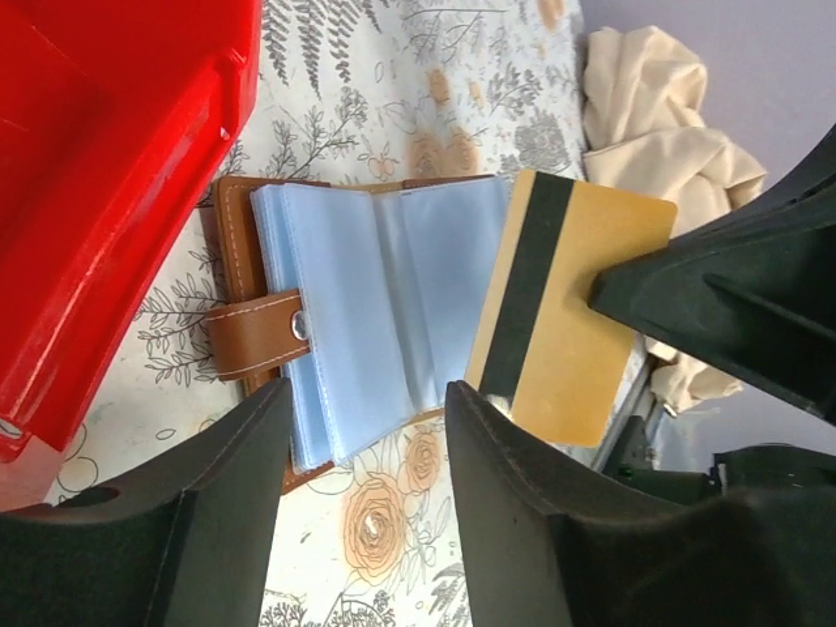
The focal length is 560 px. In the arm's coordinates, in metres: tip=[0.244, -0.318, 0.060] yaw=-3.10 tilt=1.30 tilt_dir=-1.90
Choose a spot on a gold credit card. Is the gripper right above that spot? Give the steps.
Gold credit card: pixel (585, 338)
Going straight down, the gripper lands at: (244, 401)
Offset right in the picture ~ 0.061 m
Offset up in the picture ~ 0.018 m
Picture right, in the arm's axes = (cos(yaw), sin(yaw)) = (cos(-3.10), sin(-3.10)) = (-0.999, -0.042)
Picture up, in the arm's axes = (-sin(yaw), cos(yaw)) = (0.042, -0.999)
Move = offset right * picture right + offset up * picture up = 0.061 * (-0.999, -0.042) + 0.018 * (0.042, -0.999) = (-0.060, -0.021) m
Target = tip + move = (0.244, -0.318) + (-0.060, -0.021) = (0.184, -0.339) m
Distance to move = sqrt((-0.060)**2 + (-0.021)**2) = 0.064 m
Lined up (within 0.02 m)? 0.064 >= 0.02, so no
